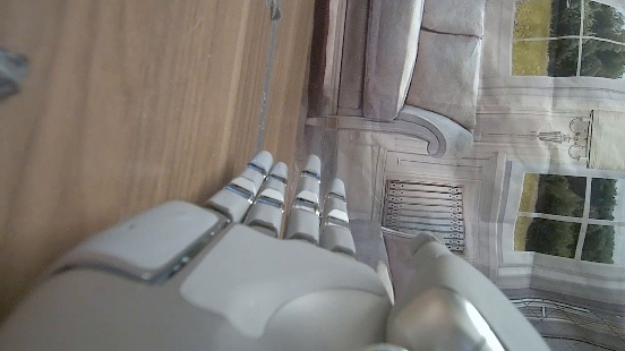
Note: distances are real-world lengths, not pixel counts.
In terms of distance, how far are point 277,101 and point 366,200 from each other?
0.290 metres

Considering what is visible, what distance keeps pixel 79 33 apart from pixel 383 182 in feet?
1.616

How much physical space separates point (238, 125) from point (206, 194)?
6.2 cm

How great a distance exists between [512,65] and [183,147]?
652 mm

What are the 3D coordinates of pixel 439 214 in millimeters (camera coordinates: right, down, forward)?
(276, 78, 518)

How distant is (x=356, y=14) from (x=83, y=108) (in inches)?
21.78

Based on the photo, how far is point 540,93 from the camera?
1.605 ft

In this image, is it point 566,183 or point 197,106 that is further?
point 566,183

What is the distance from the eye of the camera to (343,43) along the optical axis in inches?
20.78

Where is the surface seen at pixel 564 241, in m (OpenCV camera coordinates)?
(0.539, 0.131, 0.485)

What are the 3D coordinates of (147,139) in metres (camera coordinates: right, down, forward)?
(-0.068, -0.014, 0.113)

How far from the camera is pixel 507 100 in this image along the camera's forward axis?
1.654 feet

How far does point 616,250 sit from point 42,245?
811mm

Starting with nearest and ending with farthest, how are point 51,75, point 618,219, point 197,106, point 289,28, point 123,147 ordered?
point 51,75, point 123,147, point 197,106, point 289,28, point 618,219

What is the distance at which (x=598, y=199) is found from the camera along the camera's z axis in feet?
1.522

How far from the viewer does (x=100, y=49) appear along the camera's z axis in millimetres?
87

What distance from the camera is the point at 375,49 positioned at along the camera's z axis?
0.514 metres

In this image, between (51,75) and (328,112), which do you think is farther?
(328,112)

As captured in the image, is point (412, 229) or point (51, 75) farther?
point (412, 229)

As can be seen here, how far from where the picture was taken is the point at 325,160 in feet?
1.753

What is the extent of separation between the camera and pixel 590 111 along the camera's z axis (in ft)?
1.538

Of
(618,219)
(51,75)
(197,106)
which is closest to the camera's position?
(51,75)

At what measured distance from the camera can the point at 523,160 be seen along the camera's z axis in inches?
19.50
